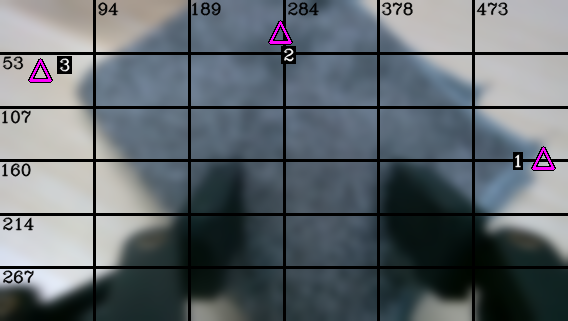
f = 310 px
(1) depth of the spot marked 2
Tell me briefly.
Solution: Somewhere near 150 mm.
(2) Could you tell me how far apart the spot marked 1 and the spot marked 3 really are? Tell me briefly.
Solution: 251 mm
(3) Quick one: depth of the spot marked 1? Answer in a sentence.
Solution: The depth is 145 mm.
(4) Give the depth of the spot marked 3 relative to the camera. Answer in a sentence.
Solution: I'd estimate 156 mm.
